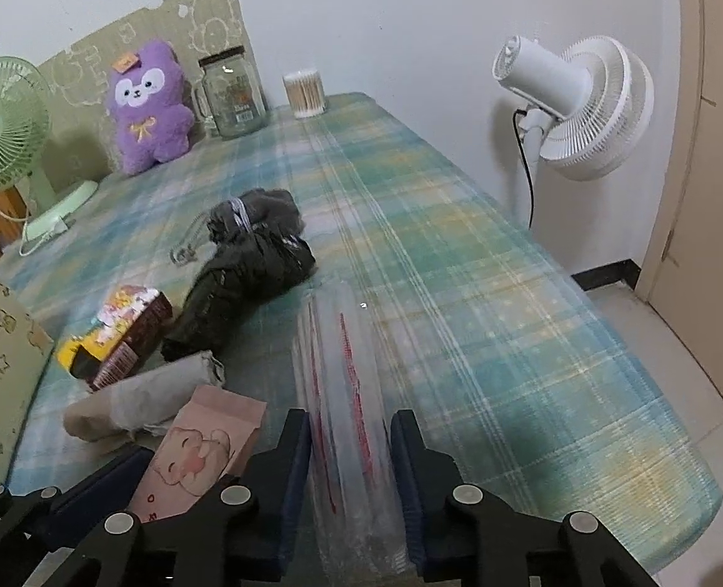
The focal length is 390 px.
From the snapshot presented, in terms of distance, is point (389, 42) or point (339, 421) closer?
point (339, 421)

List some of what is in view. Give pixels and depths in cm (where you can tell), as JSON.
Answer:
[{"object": "clear zip bag", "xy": [346, 394]}, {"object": "white fan", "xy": [577, 108], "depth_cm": 51.6}, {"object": "table", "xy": [477, 283], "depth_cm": 20.5}]

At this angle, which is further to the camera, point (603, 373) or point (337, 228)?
point (337, 228)

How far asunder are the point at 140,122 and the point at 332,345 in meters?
0.570

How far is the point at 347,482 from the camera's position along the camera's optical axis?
0.095m

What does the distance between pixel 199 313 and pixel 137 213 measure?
291mm

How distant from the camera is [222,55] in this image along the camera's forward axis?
1.479 feet

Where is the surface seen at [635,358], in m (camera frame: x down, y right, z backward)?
(0.028, 0.132, -0.150)

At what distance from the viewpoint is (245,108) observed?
0.513 meters

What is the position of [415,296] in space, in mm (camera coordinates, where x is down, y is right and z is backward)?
(1, 29, -206)

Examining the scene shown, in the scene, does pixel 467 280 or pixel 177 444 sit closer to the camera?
pixel 177 444

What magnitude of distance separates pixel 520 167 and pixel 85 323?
0.867 meters

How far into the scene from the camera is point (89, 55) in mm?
458

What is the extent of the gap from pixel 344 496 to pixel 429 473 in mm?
26

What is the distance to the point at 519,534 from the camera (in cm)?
6.1

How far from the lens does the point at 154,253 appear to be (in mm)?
301

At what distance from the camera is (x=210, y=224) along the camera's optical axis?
249mm

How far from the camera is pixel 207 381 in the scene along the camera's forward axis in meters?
0.154
